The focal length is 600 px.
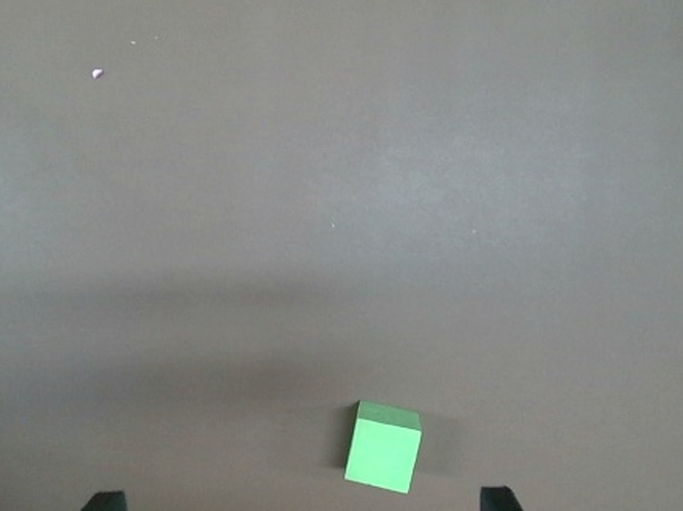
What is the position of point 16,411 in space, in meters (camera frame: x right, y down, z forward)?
(-0.330, 0.159, 0.599)

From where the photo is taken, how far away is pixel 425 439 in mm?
592

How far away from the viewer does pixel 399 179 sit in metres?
0.581

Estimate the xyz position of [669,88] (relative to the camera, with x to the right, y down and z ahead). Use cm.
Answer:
(31.3, -15.9, 57.1)

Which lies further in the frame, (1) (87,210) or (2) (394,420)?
(1) (87,210)

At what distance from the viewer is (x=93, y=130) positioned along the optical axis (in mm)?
584

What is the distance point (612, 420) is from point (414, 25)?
17.05 inches

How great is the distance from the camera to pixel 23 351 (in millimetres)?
596

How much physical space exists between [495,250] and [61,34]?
468 millimetres

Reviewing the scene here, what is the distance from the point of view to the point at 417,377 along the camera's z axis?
58.9cm

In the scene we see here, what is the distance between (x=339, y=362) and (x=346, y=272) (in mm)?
89

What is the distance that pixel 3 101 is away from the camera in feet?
1.920

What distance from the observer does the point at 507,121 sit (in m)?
0.576

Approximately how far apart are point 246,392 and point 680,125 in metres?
0.495

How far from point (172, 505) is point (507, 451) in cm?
34.5

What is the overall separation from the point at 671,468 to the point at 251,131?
536mm

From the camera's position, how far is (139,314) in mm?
592

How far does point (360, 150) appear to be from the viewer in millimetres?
580

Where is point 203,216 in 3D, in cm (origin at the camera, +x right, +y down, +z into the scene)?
(-13.5, -3.7, 58.6)
